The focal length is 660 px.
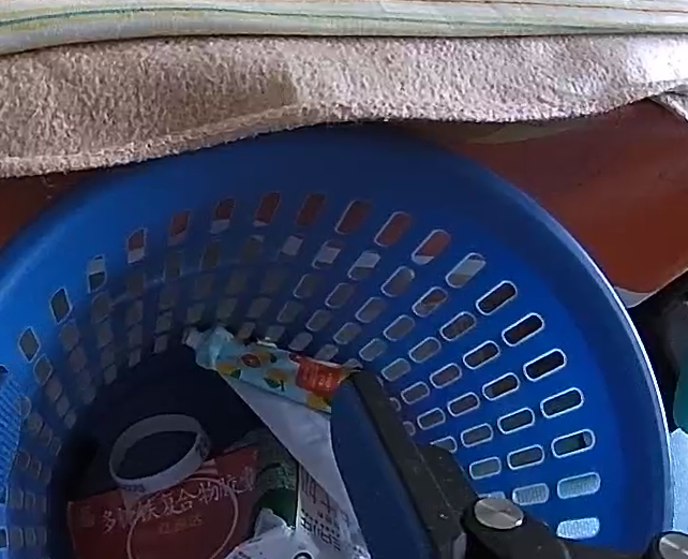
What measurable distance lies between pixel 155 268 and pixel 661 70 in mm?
205

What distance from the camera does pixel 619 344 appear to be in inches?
9.01

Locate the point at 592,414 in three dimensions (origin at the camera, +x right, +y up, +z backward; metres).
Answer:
(0.099, -0.053, -0.243)

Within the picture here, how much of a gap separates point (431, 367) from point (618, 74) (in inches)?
6.73

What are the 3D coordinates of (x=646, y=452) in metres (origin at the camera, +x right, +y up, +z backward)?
(0.114, -0.063, -0.220)

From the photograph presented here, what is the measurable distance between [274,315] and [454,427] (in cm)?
10.9

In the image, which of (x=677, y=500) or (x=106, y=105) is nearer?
(x=106, y=105)

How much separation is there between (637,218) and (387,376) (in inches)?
6.30

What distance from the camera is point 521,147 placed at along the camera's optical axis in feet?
0.757

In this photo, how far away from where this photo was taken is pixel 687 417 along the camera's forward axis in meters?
0.406

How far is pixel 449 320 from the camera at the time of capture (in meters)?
0.292

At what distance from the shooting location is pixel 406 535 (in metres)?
0.086

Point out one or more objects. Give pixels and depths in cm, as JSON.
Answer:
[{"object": "trash", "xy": [168, 524], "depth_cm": 34.0}]

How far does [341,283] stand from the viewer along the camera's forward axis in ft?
0.999

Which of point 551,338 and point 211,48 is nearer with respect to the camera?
point 211,48

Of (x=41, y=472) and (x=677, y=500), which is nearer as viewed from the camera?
(x=41, y=472)

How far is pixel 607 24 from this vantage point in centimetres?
20.2

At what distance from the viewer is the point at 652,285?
1.388 ft
